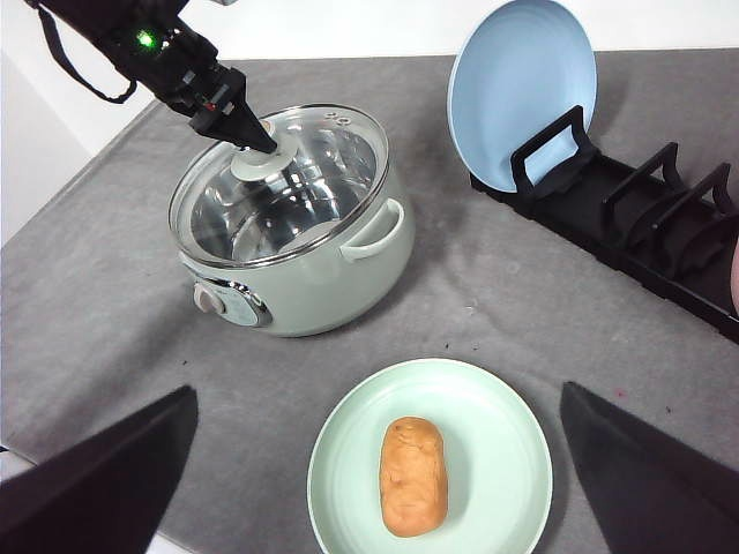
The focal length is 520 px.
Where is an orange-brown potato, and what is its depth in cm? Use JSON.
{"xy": [415, 476], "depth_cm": 39.5}
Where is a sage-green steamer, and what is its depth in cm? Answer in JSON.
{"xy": [313, 290], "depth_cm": 49.2}
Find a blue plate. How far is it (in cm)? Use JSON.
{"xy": [520, 94], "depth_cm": 58.3}
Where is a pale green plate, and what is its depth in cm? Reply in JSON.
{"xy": [497, 439], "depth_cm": 43.9}
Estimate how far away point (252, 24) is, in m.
0.996
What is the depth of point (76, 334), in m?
0.675
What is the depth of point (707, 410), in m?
0.421
